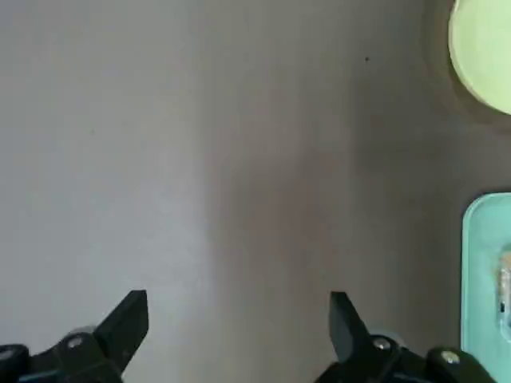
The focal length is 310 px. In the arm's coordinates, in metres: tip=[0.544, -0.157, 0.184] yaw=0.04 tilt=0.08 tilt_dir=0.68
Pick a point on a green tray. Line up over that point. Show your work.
Green tray: at (487, 219)
Going straight down, the gripper lands at: (241, 228)
Error right in the image ≈ 0.282 m
Error up in the image ≈ 0.008 m
Image right, in the arm's axes = (cos(yaw), sin(yaw)) = (cos(0.04), sin(0.04)) = (0.999, 0.040)
Image up, in the arm's axes = (-sin(yaw), cos(yaw)) = (-0.040, 0.999)
Move = error right × image right + error up × image up = 0.282 × (0.999, 0.040) + 0.008 × (-0.040, 0.999) = (0.281, 0.019) m
New position = tip + move = (0.544, -0.157) + (0.281, 0.019) = (0.825, -0.138) m
Distance to move = √(0.281² + 0.019²) = 0.282 m
Lined up before the move (within 0.02 m)? 0.282 ≥ 0.02, so no
